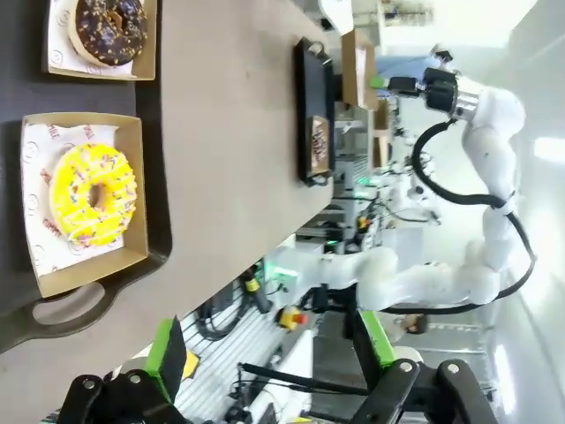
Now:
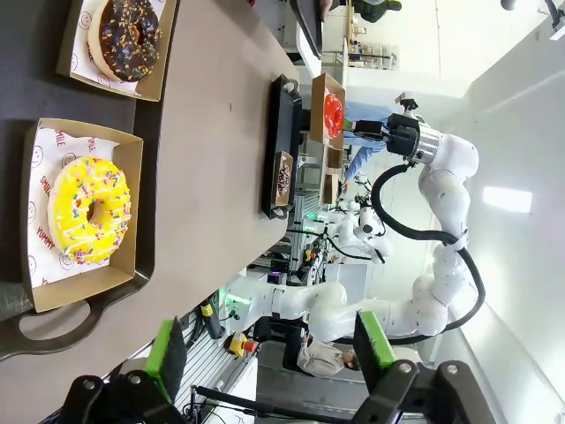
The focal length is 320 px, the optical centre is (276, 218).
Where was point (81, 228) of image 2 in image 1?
[81, 213]
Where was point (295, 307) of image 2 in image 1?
[343, 277]
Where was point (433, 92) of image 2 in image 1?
[473, 45]
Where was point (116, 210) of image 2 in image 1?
[118, 192]
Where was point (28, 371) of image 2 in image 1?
[47, 355]
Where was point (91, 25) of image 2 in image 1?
[69, 21]
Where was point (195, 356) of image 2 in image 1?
[243, 332]
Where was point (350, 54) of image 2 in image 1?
[386, 13]
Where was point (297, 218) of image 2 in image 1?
[348, 185]
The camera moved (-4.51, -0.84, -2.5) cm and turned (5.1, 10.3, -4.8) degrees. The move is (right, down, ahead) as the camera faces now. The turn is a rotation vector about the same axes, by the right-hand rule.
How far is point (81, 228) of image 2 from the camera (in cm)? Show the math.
Match in image 1: (81, 213)
Lens distortion: too large to triangulate
Depth ~ 22.9 cm
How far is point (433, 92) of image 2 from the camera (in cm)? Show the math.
Match in image 1: (473, 45)
Lens distortion: too large to triangulate
Depth ~ 366.1 cm
